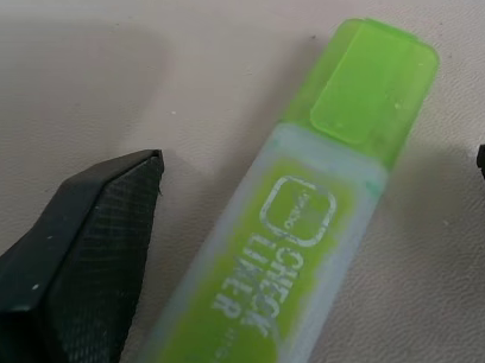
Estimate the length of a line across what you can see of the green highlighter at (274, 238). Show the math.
True size: about 2.3 cm
Edge pixels: (226, 209), (341, 280)
Size in pixels = sqrt((341 - 226)^2 + (280 - 209)^2) = 135 px
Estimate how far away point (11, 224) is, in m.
0.10
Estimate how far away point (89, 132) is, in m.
0.11
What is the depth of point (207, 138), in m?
0.11
